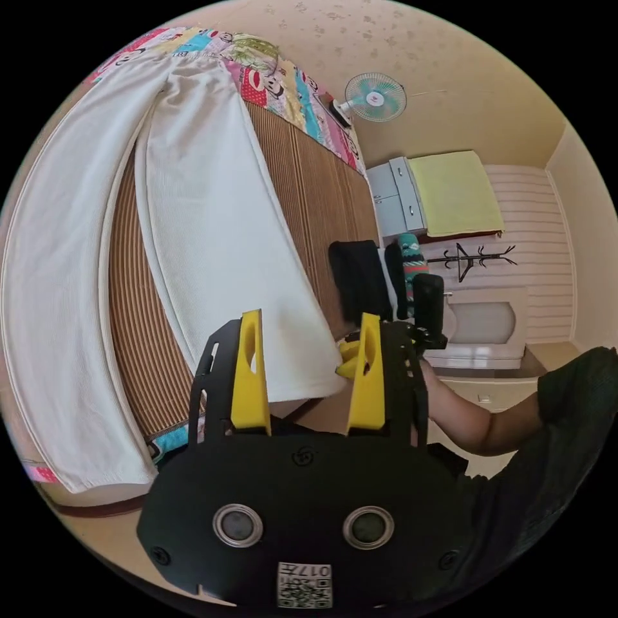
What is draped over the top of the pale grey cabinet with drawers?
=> A yellow cloth
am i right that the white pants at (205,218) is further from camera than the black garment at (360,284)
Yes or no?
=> No
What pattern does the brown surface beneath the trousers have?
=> Stripes
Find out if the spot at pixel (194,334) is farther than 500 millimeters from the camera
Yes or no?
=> No
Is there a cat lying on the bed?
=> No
